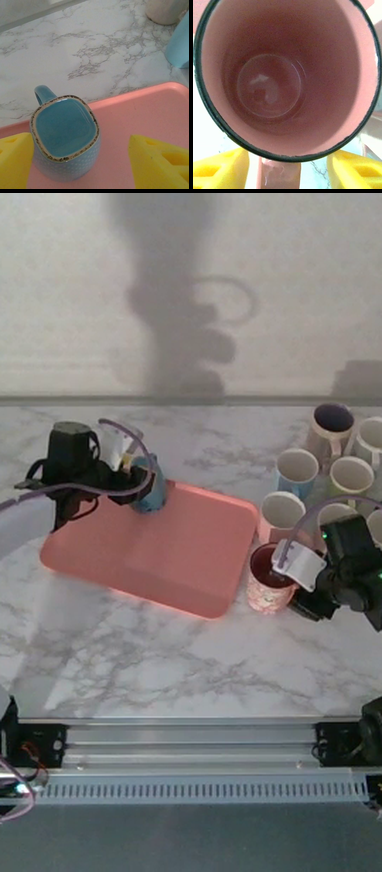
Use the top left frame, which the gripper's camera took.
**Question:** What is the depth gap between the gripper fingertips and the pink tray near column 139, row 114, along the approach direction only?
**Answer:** 13.1 centimetres.

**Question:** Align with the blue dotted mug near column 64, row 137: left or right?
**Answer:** Left.

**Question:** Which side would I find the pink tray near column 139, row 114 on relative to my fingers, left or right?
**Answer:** Right.

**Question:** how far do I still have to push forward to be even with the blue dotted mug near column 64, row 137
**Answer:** 1.6 centimetres.

